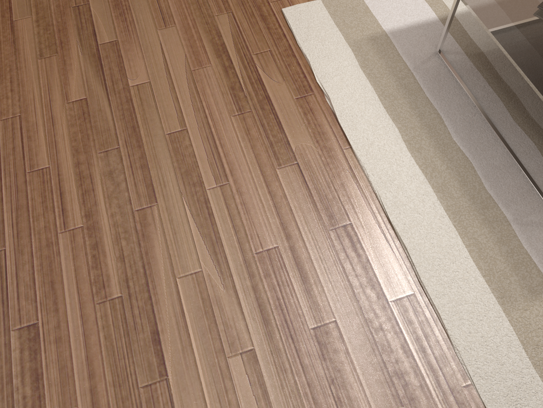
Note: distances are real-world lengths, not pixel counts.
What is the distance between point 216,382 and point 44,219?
2.67 feet

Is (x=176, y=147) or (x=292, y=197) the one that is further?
(x=176, y=147)

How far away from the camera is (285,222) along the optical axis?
1574 mm

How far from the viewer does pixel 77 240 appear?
1565mm

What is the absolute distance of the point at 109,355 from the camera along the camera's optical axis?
138 cm

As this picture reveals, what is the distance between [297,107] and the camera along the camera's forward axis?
1815 mm

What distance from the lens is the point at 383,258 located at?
150 cm

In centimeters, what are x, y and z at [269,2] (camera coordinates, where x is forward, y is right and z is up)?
(212, -1, 90)

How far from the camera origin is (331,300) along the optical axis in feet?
4.72

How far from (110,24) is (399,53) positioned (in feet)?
4.12

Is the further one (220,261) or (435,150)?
(435,150)

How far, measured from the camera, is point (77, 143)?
1762 millimetres

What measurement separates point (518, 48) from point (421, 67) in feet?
1.29

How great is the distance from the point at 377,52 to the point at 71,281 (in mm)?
1447

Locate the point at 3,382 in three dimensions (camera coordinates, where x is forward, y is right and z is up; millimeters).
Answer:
(1352, -770, -513)

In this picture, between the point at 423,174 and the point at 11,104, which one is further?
the point at 11,104

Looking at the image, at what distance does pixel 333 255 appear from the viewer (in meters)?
1.51

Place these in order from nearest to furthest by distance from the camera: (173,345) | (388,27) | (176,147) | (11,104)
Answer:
(173,345), (176,147), (11,104), (388,27)

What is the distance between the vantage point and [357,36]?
1.99 m

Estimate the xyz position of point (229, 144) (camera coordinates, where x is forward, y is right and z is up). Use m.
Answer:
(1.74, -0.15, 0.22)

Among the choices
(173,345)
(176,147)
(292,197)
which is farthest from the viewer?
(176,147)

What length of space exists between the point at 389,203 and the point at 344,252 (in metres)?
0.24

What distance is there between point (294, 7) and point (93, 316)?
1.51 meters
